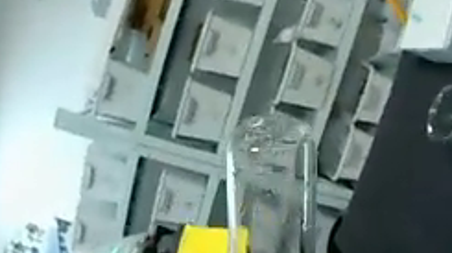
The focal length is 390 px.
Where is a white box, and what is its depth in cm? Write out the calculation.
Location: (224, 41)
Edge pixels: (215, 73), (232, 19)
Apparent size = sqrt((232 - 215)^2 + (73 - 19)^2) = 57 px
Real size ≈ 27.0 cm
Depth = focal length * real size / apparent size = 390 * 27.0 / 57 = 184.7 cm
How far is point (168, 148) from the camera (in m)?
1.846
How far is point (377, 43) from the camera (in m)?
2.074
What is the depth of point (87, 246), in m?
1.915
